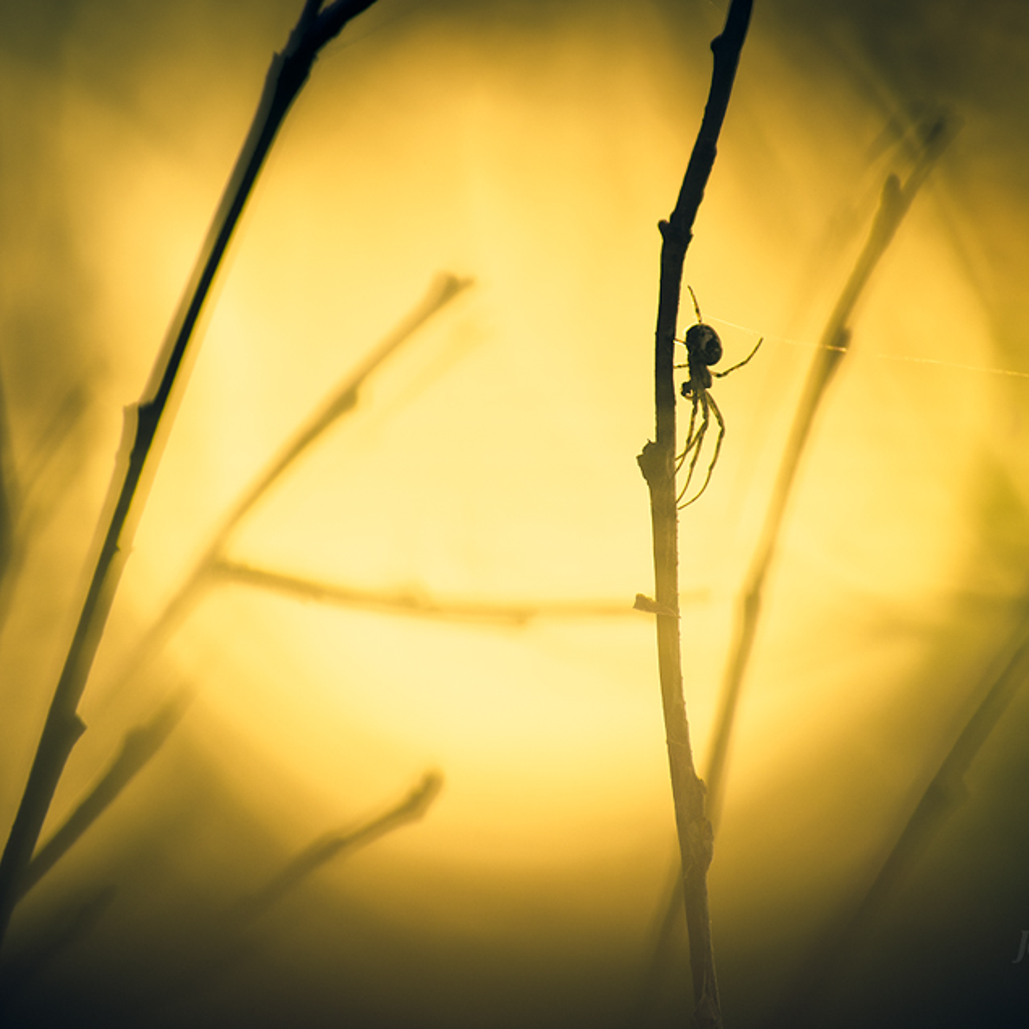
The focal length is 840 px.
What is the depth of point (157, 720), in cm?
7.7
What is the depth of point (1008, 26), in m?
0.08
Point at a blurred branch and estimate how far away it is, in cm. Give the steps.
Location: (782, 492)
Endpoints: (652, 990), (937, 117)
Size in the image = sqrt((937 - 652)^2 + (990 - 117)^2) = 918 px
Physical size: about 8.6 cm
Depth = focal length * physical size / size in the image = 840 * 8.6 / 918 = 7.9 cm
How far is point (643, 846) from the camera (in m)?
0.09
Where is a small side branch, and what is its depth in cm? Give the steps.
Location: (411, 599)
Endpoints: (211, 573), (635, 612)
Size in the image = sqrt((635 - 211)^2 + (612 - 573)^2) = 426 px
Physical size: about 3.8 cm
Depth = focal length * physical size / size in the image = 840 * 3.8 / 426 = 7.5 cm
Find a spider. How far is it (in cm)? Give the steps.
Location: (702, 398)
Endpoints: (694, 290), (694, 502)
Size in the image = 502 - 290 = 212 px
Physical size: about 1.5 cm
Depth = focal length * physical size / size in the image = 840 * 1.5 / 212 = 5.9 cm
